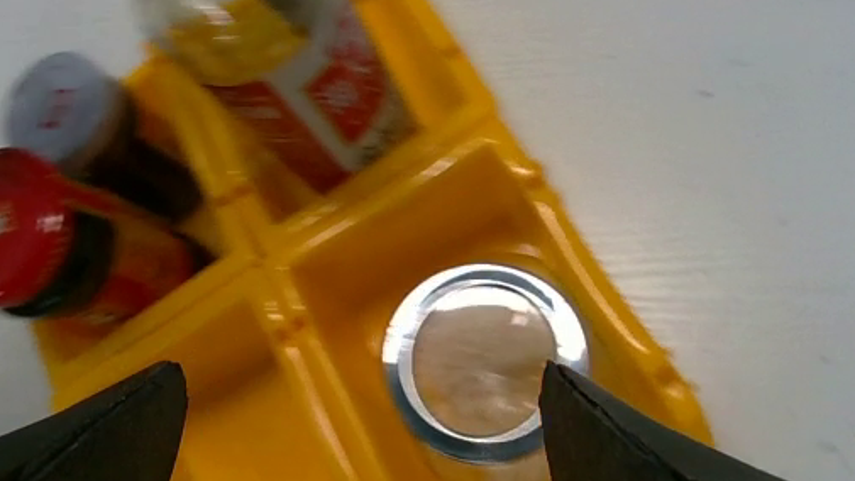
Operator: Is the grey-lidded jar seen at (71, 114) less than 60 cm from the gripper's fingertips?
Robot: Yes.
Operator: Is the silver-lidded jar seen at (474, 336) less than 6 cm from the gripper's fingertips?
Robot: No.
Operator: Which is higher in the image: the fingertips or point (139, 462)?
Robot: The fingertips.
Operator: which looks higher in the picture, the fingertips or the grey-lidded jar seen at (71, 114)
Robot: The grey-lidded jar seen at (71, 114).
